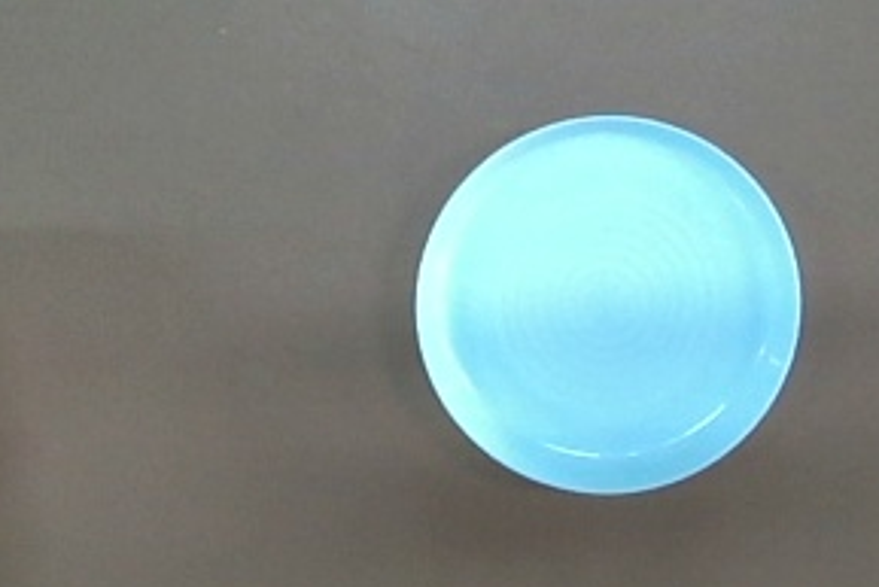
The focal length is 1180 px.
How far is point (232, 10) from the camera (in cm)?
56.2
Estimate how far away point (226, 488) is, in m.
0.60
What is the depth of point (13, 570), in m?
0.61
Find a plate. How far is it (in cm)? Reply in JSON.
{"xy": [609, 296], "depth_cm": 58.1}
